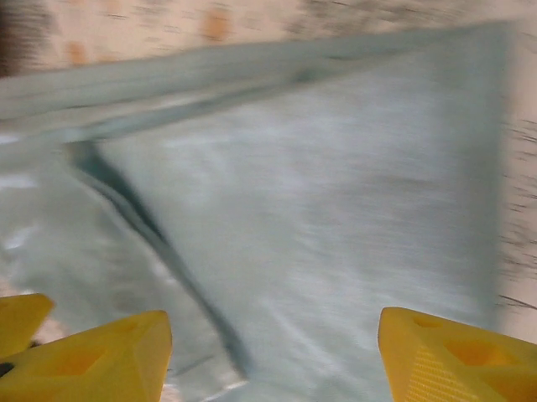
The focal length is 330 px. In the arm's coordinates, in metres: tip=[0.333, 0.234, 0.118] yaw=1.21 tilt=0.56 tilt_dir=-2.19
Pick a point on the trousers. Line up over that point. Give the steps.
Trousers: pixel (319, 210)
Going straight down, the gripper lands at: (370, 217)
Offset right in the image ~ -0.029 m
Offset up in the image ~ 0.000 m
Image right, in the arm's axes = (cos(yaw), sin(yaw)) = (cos(1.21), sin(1.21)) = (0.353, 0.936)
Image up, in the arm's axes = (-sin(yaw), cos(yaw)) = (-0.936, 0.353)
Move = offset right * image right + offset up * image up = -0.029 * (0.353, 0.936) + 0.000 * (-0.936, 0.353) = (-0.010, -0.027) m
Goal = tip + move = (0.333, 0.234) + (-0.010, -0.027) = (0.323, 0.207) m
Distance to move = sqrt((-0.010)**2 + (-0.027)**2) = 0.029 m
Lined up already (within 0.02 m)? 0.029 >= 0.02, so no
